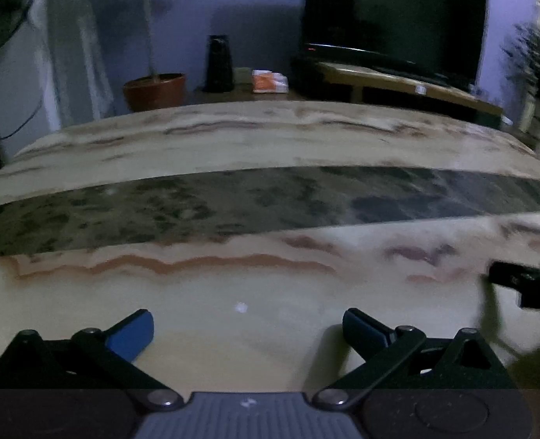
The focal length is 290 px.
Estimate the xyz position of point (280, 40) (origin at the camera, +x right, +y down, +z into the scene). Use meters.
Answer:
(0.067, -0.885, 1.235)

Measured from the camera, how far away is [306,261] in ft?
0.64

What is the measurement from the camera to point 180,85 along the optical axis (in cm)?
93.1

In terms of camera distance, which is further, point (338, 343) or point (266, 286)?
point (266, 286)

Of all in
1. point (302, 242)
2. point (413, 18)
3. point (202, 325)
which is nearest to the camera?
point (202, 325)

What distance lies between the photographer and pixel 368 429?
42mm

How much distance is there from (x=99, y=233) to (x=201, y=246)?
9.2cm

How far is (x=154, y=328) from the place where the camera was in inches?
5.38

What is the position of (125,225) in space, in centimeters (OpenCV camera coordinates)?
(-11.8, 0.4, 21.7)

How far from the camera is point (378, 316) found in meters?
0.16

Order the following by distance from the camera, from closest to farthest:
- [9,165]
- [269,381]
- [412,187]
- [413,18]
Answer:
[269,381], [412,187], [9,165], [413,18]

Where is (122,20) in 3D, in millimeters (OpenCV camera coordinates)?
(-677, -980, 1016)

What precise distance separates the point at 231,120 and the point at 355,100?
810 mm

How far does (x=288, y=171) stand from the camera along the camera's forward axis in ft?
0.97

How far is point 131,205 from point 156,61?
4.181 feet

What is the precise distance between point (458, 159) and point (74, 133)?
654mm

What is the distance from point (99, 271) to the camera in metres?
0.18

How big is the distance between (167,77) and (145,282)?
42.85 inches

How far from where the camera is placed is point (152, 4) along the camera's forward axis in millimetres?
1008

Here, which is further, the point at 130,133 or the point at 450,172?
the point at 130,133

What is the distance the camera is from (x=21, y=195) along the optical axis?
0.856 ft

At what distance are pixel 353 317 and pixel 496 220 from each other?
247 millimetres

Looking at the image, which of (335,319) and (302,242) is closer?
(335,319)
